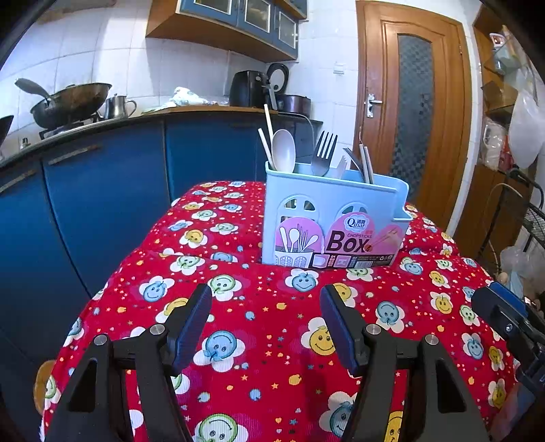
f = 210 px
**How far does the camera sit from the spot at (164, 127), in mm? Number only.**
527

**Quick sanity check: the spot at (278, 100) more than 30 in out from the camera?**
yep

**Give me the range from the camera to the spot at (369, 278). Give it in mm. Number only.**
224

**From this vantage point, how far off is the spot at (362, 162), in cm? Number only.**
23.5

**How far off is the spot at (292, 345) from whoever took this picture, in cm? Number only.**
15.5

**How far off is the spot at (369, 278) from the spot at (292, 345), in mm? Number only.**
128

